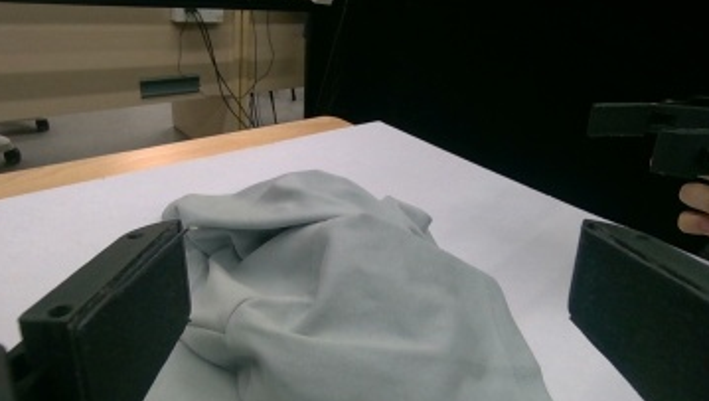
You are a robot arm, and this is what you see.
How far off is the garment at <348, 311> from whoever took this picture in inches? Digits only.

7.8

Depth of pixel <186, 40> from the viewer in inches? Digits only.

53.1

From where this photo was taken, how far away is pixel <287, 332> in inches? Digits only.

7.4

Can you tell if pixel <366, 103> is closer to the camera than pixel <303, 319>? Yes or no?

no

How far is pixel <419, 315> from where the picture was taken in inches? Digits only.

8.3

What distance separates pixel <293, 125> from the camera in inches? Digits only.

25.4

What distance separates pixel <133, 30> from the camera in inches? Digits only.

48.7

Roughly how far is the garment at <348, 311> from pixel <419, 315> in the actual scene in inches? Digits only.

1.4

